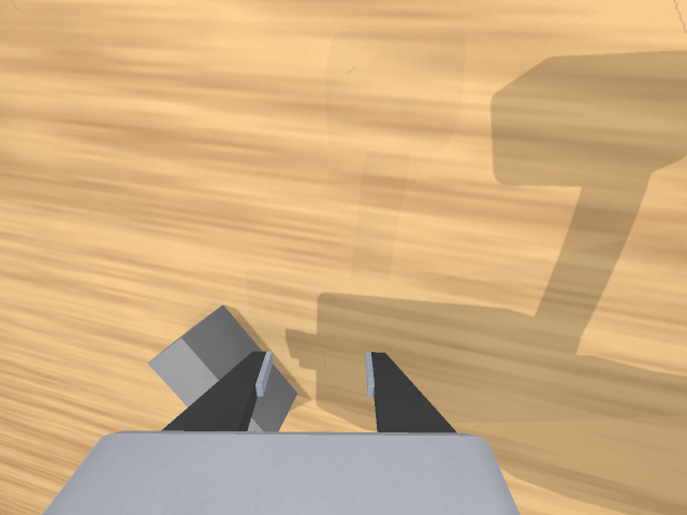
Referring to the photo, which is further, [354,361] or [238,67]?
[354,361]

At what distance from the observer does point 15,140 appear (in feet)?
0.454

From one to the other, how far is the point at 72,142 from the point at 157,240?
5.2 cm

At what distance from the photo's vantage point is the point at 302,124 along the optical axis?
10.9 centimetres

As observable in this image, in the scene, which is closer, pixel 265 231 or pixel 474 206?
pixel 474 206

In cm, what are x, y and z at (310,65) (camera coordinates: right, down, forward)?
(-1.1, -6.2, 10.3)

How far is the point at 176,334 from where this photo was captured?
155mm

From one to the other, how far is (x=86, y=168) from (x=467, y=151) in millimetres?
153

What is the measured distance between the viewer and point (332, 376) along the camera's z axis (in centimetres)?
14.2

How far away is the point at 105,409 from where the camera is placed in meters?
0.187

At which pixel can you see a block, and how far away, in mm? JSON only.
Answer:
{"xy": [214, 359], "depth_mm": 123}

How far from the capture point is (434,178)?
105mm

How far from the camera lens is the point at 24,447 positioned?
0.224 meters

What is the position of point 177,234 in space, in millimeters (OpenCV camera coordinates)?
(-71, -10, 136)

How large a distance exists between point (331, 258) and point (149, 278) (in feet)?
0.292

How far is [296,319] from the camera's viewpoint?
0.136m

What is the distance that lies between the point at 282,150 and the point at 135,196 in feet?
0.231

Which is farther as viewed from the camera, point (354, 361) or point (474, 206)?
point (354, 361)
